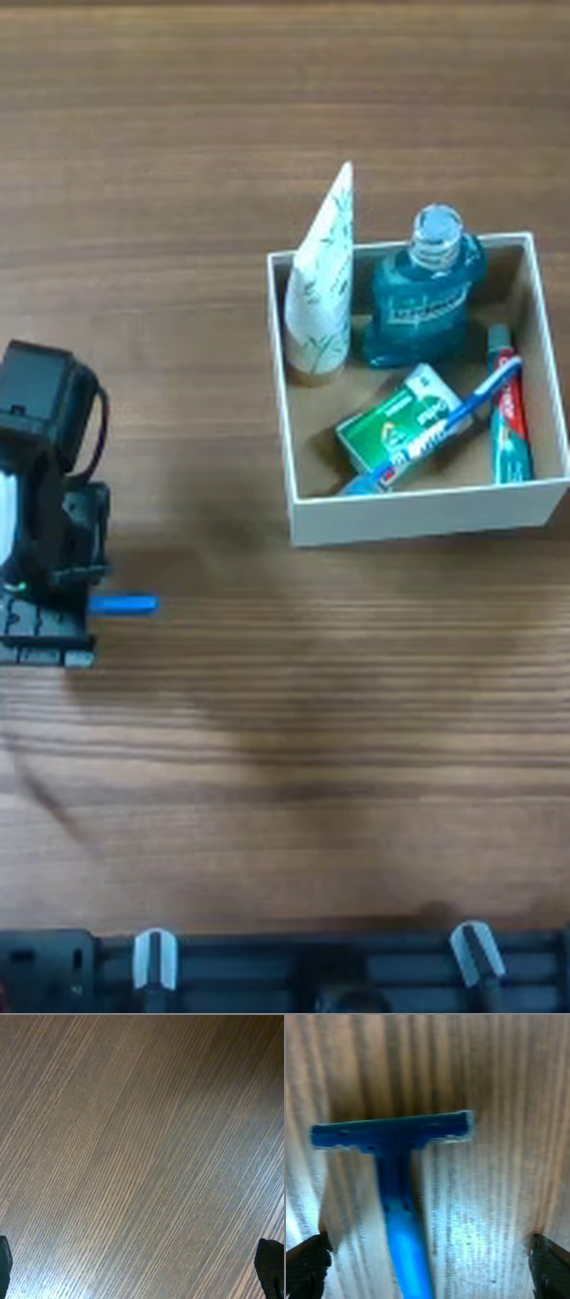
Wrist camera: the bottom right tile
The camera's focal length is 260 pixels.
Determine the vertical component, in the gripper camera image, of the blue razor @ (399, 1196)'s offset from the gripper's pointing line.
The up/down move of the end effector in its own frame that lines it up with the blue razor @ (399, 1196) is 0.034 meters up.
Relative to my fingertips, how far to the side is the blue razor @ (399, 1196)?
The left/right gap between the gripper fingers and the blue razor @ (399, 1196) measures 0.007 meters left.
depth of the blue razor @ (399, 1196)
The z-distance from the camera to the blue razor @ (399, 1196) is 0.066 meters.
